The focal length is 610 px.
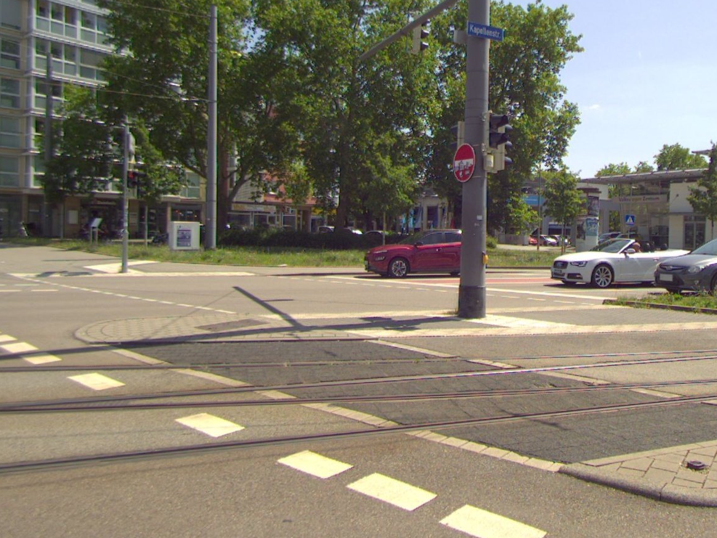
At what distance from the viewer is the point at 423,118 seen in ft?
133

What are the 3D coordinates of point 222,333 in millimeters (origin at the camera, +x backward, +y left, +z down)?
(-7897, 1626, 750)

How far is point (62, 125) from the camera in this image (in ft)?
140

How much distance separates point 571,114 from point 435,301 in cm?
3238

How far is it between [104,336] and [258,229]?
34.1 m

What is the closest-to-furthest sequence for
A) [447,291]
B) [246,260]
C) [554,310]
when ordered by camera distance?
[554,310]
[447,291]
[246,260]

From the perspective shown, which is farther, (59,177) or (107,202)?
(107,202)

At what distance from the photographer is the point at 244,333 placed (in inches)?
311

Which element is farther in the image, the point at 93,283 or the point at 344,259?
the point at 344,259

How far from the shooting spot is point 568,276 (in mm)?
15810

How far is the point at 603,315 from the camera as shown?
9.43m

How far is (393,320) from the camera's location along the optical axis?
8996mm

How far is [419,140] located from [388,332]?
31987 mm

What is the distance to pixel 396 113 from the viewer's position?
4087 centimetres

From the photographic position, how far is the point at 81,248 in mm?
26985

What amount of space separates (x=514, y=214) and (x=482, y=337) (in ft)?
119

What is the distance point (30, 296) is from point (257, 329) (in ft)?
19.1

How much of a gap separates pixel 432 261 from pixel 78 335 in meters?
13.6

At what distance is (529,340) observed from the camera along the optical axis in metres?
7.68

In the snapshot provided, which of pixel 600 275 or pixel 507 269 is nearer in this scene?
pixel 600 275

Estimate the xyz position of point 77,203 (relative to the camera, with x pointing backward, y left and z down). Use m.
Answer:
(-51.20, 21.56, -5.07)

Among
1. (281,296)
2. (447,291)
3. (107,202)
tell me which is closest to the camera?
(281,296)

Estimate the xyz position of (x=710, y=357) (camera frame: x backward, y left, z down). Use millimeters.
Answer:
(-6647, -4123, 1017)
